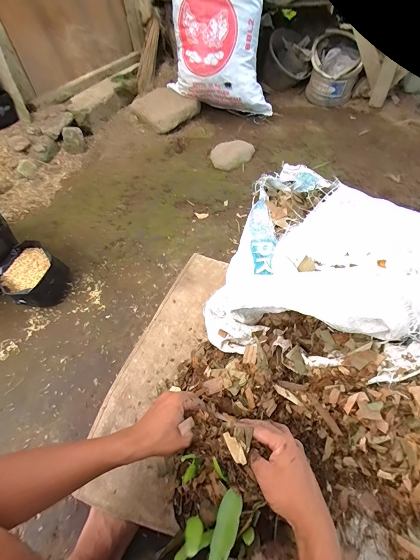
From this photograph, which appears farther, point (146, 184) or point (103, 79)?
point (103, 79)

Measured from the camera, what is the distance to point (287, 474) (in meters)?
0.328

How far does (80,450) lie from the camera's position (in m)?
0.354

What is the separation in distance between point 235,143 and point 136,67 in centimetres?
68.7

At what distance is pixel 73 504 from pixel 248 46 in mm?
1587

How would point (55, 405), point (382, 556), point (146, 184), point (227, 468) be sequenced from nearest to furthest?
point (227, 468)
point (382, 556)
point (55, 405)
point (146, 184)

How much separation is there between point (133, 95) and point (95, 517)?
1595 millimetres

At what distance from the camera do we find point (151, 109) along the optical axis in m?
1.195

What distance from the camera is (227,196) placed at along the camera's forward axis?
97.9 centimetres

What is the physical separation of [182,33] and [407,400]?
1426 mm

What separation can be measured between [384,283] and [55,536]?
71.3 centimetres

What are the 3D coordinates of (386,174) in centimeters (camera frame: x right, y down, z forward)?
(70.3, -42.0, 104.9)

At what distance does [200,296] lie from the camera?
72.8 centimetres

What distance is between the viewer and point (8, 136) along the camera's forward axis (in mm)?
1062

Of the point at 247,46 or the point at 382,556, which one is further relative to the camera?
the point at 247,46

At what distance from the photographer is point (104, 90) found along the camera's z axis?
46.18 inches

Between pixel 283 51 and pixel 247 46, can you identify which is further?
pixel 283 51

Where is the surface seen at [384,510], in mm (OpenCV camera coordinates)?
(293, 388, 443)

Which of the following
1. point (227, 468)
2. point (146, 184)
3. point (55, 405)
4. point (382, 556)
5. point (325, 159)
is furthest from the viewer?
point (325, 159)

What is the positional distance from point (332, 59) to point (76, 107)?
47.45 inches

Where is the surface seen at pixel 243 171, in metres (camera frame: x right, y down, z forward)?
(0.135, -0.442, 1.075)

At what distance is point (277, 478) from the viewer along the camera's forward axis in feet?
1.081

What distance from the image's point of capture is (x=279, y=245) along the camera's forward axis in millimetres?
631
